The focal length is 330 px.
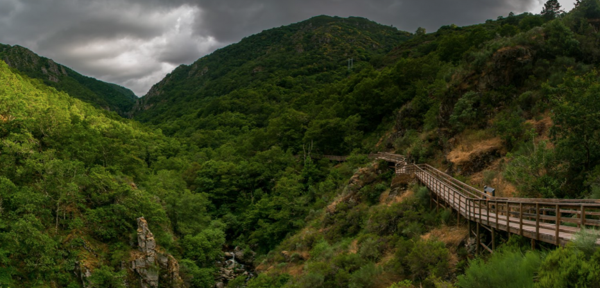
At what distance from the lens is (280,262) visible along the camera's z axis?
84.9 ft

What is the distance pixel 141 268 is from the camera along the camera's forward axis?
2404 cm

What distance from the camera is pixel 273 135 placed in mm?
50422

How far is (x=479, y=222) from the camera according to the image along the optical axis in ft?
38.5

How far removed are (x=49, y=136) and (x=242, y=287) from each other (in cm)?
2385

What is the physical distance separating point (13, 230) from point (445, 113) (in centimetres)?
3038

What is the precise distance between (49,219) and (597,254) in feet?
97.5

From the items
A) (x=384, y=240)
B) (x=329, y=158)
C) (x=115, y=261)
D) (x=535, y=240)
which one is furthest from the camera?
(x=329, y=158)

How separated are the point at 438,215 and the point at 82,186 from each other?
27.0m

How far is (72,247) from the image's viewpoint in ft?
76.4

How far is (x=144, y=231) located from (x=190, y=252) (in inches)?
180

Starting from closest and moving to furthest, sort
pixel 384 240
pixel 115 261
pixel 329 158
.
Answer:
pixel 384 240 → pixel 115 261 → pixel 329 158

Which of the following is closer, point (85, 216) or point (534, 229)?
point (534, 229)

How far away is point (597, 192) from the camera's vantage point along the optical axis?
34.9ft

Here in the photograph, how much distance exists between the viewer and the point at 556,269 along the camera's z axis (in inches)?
249

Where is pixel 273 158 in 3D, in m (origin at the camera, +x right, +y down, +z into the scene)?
(-3.46, 1.95, 43.86)

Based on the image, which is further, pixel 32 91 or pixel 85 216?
pixel 32 91

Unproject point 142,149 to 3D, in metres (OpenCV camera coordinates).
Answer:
(-25.00, 0.82, 53.15)

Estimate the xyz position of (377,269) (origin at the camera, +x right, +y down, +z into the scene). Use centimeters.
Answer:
(334, 540, 1414)

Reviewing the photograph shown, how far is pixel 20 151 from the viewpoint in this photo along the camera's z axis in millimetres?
26681

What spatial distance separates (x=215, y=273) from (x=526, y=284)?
87.3ft

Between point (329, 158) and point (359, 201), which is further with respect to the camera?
point (329, 158)

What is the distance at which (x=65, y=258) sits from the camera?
22.6m
